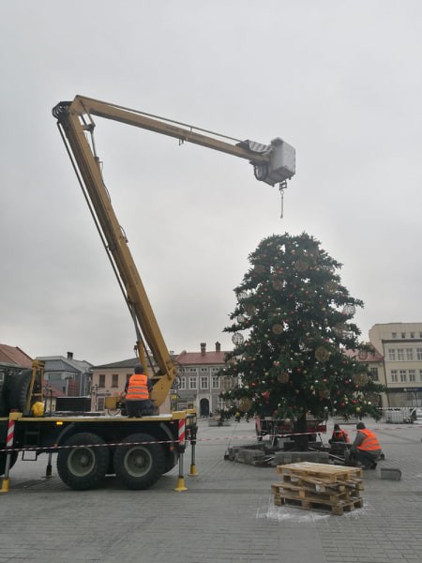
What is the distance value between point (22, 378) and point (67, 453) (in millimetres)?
2112

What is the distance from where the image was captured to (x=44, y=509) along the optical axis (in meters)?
8.21

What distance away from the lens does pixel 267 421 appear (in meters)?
18.2

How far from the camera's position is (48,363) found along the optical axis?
67.8 metres

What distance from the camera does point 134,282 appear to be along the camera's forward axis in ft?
38.2

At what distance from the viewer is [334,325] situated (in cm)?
1409

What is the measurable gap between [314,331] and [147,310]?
5105mm

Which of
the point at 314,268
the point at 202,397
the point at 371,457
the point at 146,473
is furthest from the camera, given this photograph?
the point at 202,397

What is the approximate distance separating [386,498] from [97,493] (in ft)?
19.2

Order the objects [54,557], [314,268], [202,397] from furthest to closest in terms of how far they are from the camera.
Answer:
[202,397] > [314,268] > [54,557]

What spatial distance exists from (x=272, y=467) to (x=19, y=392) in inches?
280

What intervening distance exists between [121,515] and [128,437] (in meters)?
2.43

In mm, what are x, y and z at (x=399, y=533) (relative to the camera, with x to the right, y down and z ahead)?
(2653, 3553, 6379)

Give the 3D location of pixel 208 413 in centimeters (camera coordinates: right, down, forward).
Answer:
(-34, 1913, 6562)

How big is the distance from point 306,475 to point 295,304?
6.96 meters

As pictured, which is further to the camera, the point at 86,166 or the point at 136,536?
the point at 86,166

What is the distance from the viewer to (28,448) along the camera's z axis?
33.5ft

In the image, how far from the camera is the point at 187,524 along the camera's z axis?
6973 millimetres

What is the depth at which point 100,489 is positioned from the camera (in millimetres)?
10023

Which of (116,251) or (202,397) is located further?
(202,397)

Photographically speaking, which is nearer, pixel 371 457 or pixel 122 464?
pixel 122 464

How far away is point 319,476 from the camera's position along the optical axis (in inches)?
312

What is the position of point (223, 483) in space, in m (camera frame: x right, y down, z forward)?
(0.29, 4.66, 10.43)
